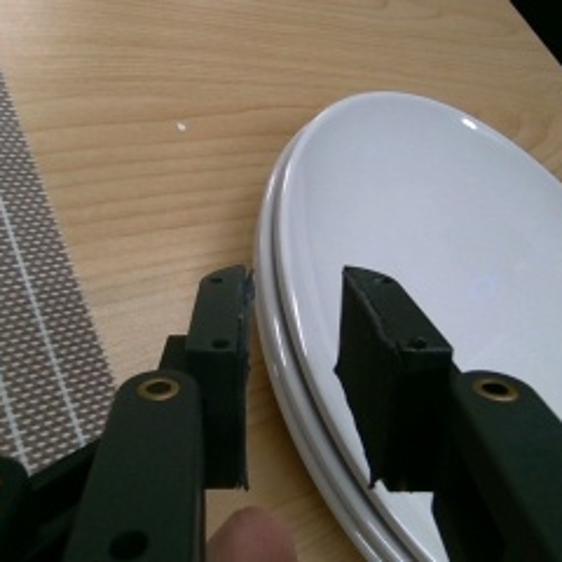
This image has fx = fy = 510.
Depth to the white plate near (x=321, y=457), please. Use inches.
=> Around 4.8 in
